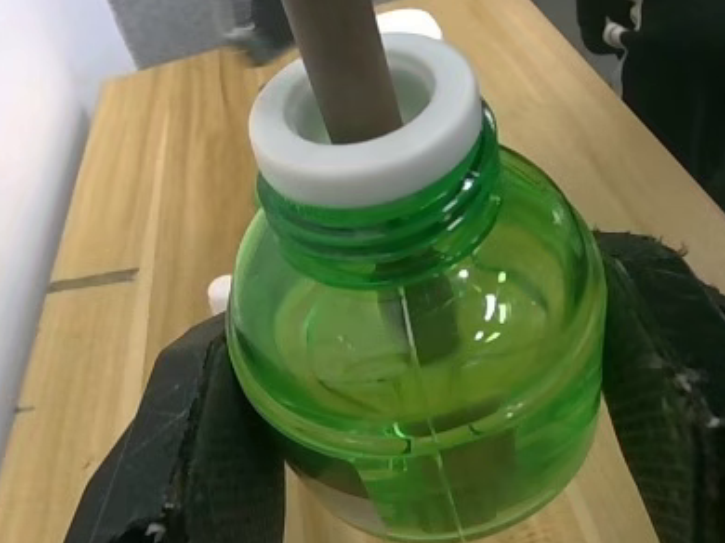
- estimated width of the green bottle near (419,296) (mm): 41
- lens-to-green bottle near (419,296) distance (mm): 73
